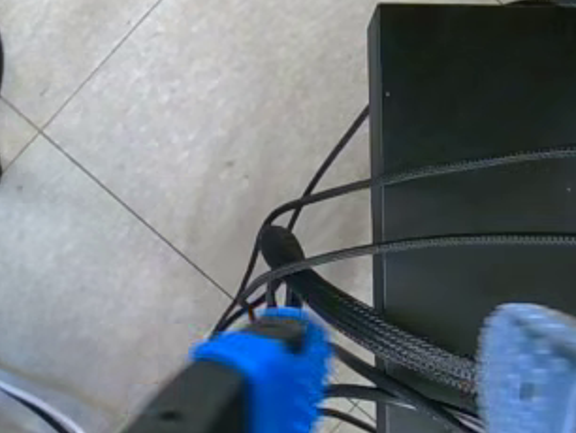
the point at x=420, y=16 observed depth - 0.343 metres
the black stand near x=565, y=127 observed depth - 0.342 metres
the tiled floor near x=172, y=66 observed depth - 0.847 metres
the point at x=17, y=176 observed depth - 0.835 metres
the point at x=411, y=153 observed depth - 0.341 metres
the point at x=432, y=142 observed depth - 0.341 metres
